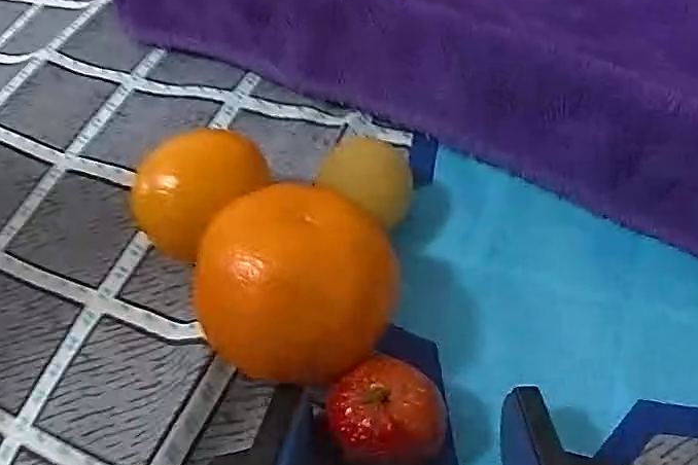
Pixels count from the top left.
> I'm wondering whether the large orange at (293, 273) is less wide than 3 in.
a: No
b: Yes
b
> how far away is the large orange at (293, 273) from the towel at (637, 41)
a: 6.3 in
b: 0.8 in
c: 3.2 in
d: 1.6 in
a
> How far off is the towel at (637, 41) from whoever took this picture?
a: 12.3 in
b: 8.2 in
b
